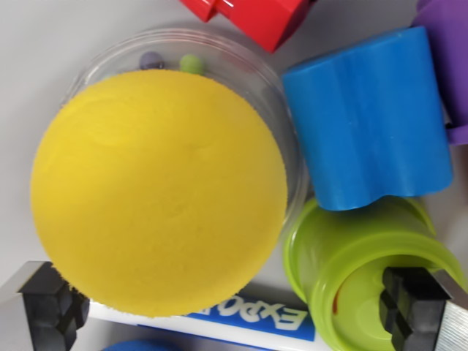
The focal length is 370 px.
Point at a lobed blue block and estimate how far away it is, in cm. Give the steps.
Position in the image: (364, 102)
Edges: (352, 47), (385, 194)
Apparent size = sqrt((385 - 352)^2 + (194 - 47)^2) = 151 px
Real size: about 3.9 cm
Depth = focal length * real size / apparent size = 370 * 3.9 / 151 = 9.6 cm
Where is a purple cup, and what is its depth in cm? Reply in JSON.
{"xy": [444, 17], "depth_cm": 8.6}
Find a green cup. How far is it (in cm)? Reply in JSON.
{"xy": [338, 252], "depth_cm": 10.7}
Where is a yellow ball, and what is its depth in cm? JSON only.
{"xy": [158, 183], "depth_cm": 6.9}
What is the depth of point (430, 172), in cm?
9.3
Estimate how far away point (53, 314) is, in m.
0.093
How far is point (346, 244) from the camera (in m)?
0.108
